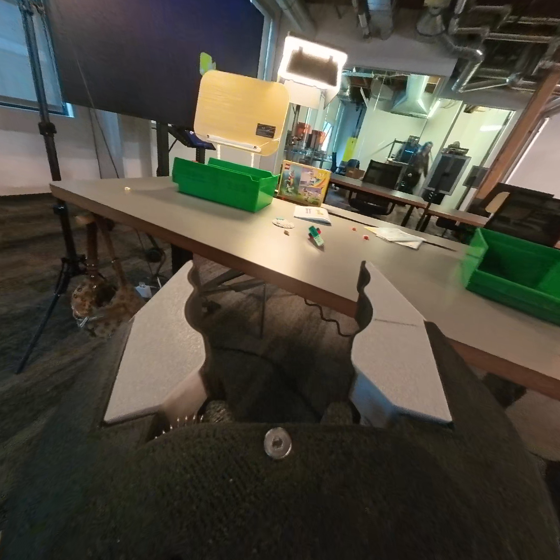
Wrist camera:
Not the pixel distance, the real one: how far is the spot at pixel <27, 123> from the spot at pixel <131, 264> (feet)?
roughly 5.7 feet
Based on this photo, what's the distance between the spot at pixel <125, 347> and the spot at pixel <486, 122> (feet)?
roughly 24.1 feet
The spot at pixel <131, 264> is how far from the camera (feet)?
roughly 5.5 feet
What's the distance from my viewpoint to the spot at pixel <288, 299> (feet)?
roughly 5.6 feet
nearer the camera? the spot at pixel <486, 122> or the spot at pixel <513, 214>
the spot at pixel <513, 214>
For this image, is the camera closer to the spot at pixel <125, 347> or not, when compared with the spot at pixel <122, 316>? True or false?
true
What's the depth to the spot at pixel <27, 123> (feet)?
roughly 6.7 feet
Based on this photo, what's the distance between the spot at pixel <122, 316> and the spot at pixel <288, 299> (feet)?
roughly 3.7 feet
